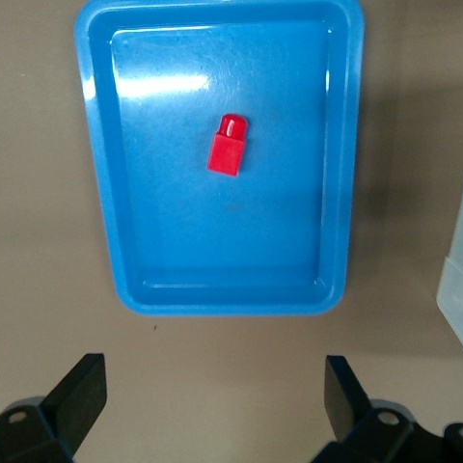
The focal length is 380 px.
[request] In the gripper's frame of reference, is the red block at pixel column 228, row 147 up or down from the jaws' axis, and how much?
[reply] For the arm to point straight at the red block at pixel column 228, row 147, its up/down shift in the end effector's frame is 5.1 in up.
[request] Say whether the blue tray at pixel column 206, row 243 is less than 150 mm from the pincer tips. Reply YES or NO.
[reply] NO
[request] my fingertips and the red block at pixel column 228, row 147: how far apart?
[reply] Looks like 9.9 in.
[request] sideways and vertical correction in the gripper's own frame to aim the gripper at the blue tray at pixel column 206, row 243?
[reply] Move the gripper 1.1 in left and 1.1 in up.
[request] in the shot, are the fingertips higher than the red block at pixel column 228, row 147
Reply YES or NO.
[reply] NO.
